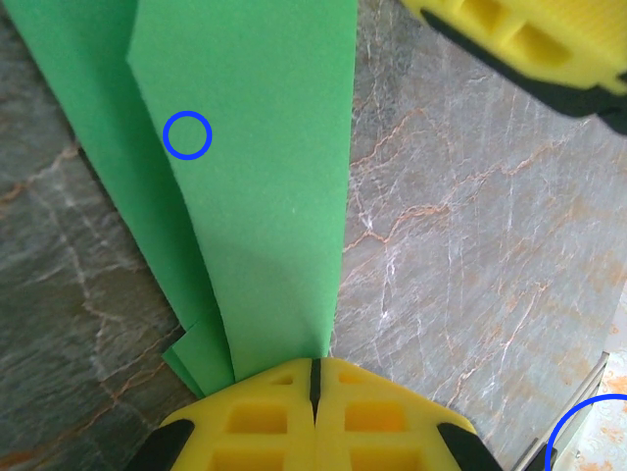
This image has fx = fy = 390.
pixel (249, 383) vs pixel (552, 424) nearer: pixel (249, 383)
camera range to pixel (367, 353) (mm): 111
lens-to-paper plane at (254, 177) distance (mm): 65
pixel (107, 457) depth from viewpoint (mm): 65
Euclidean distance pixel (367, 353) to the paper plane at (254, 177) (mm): 69
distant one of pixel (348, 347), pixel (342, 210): pixel (348, 347)
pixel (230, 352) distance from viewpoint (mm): 75
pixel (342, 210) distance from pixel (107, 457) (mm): 62
